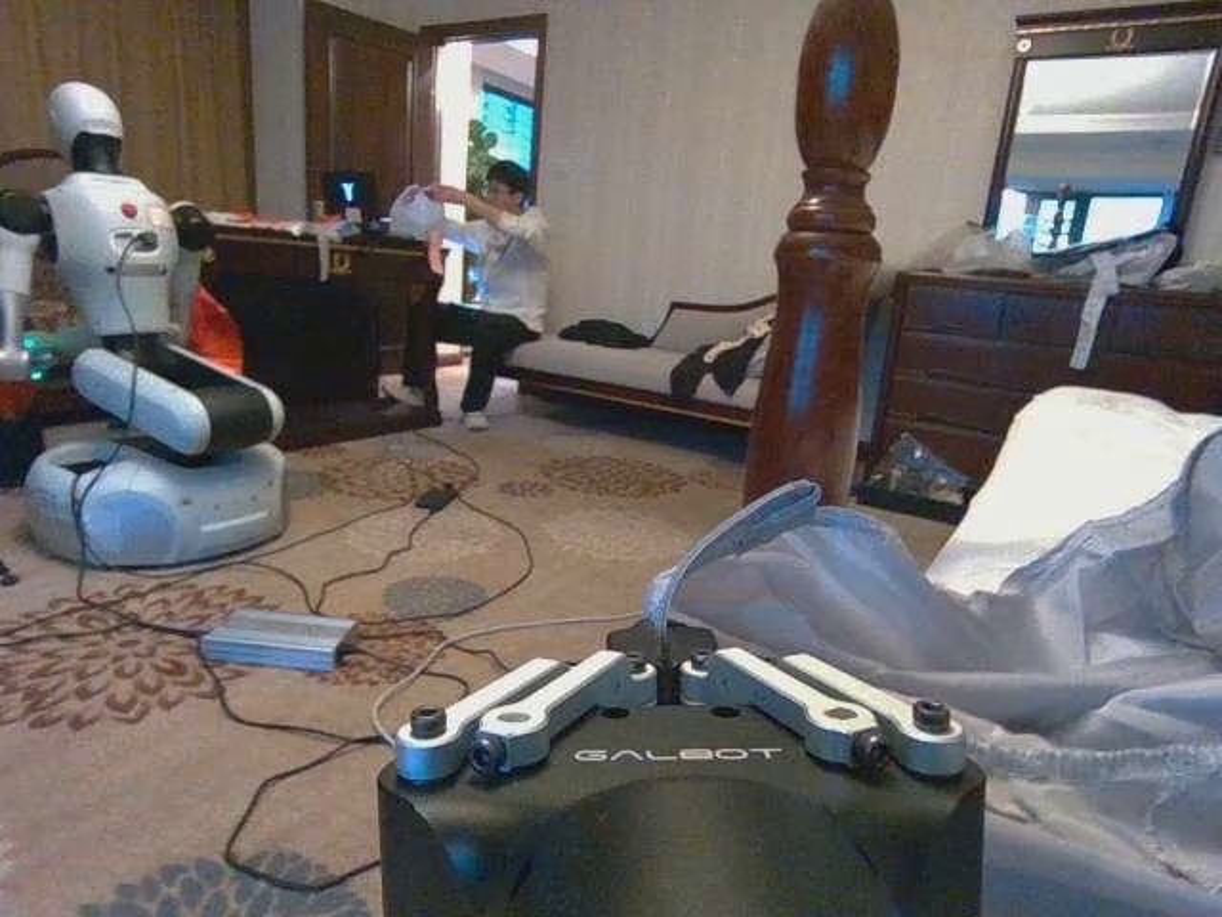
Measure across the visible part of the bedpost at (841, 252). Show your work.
True size ≈ 8.6 cm
Opposite edges: (779, 245), (879, 257)
Size in pixels = √((879 - 779)² + (257 - 245)²) = 101 px
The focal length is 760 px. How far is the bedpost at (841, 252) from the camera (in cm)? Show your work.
Distance = focal length · true size / size in pixels = 760 · 8.6 / 101 = 64.7 cm
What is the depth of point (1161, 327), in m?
2.556
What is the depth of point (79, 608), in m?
1.576
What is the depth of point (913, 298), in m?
2.945
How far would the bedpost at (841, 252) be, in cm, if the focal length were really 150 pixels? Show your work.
Distance = focal length · true size / size in pixels = 150 · 8.6 / 101 = 12.8 cm
